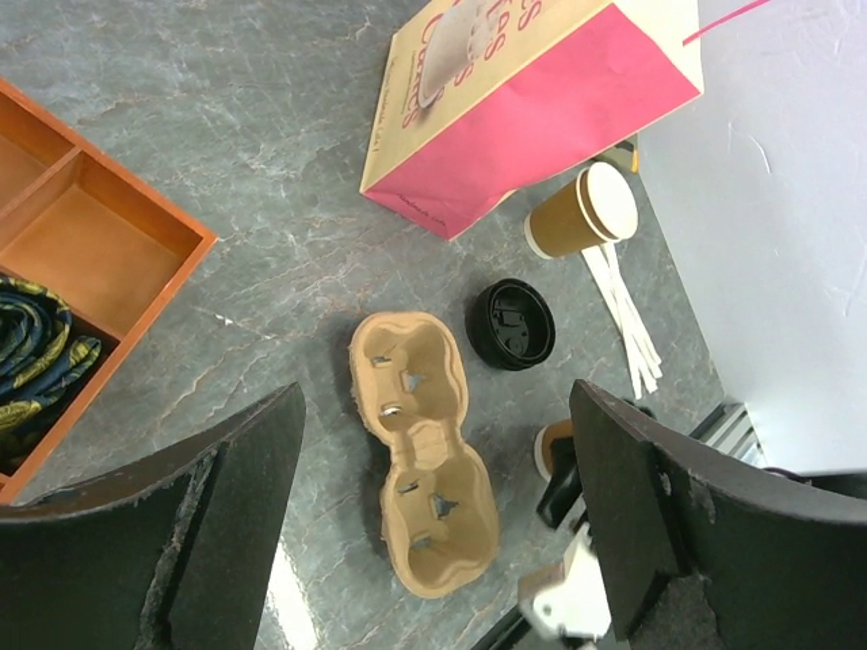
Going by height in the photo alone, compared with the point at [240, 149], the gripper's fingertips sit lower.
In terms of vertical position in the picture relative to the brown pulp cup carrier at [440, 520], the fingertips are further up.
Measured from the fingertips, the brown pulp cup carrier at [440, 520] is 33.2 centimetres away.
